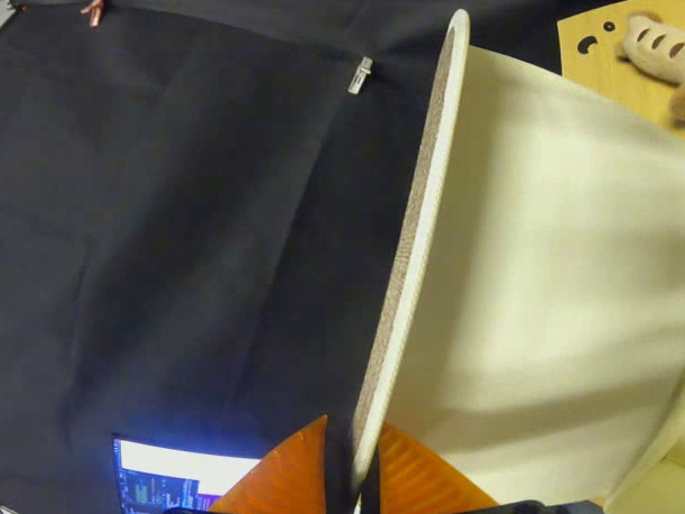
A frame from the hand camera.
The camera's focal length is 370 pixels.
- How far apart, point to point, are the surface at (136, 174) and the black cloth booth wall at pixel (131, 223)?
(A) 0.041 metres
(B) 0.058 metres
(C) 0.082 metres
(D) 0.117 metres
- (D) 0.117 metres
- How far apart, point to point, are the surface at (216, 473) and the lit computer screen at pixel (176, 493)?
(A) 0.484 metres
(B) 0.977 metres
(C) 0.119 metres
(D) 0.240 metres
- (C) 0.119 metres
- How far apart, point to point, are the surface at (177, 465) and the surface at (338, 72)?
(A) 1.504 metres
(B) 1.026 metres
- (B) 1.026 metres
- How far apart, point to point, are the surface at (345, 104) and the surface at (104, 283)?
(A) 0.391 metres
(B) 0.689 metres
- (B) 0.689 metres
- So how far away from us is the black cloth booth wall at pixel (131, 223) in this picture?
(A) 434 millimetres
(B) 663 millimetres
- (B) 663 millimetres
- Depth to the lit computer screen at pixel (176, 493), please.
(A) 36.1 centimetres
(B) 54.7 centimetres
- (B) 54.7 centimetres
